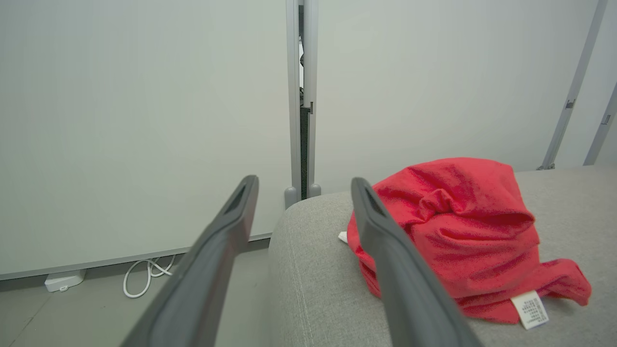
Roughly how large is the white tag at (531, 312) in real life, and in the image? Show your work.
Actual size ≈ 3.1 cm
Edge pixels: (523, 294), (537, 326)
Size in the image = √((537 − 523)² + (326 − 294)²) = 35 px
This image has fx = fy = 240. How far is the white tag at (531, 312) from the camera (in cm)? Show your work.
Distance = focal length × actual size ÷ size in the image = 240 × 3.1 ÷ 35 = 21.3 cm
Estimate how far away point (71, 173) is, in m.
0.573
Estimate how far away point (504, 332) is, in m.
0.203
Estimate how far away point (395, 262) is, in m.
0.067
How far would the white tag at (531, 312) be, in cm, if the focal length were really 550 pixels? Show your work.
Distance = focal length × actual size ÷ size in the image = 550 × 3.1 ÷ 35 = 48.7 cm
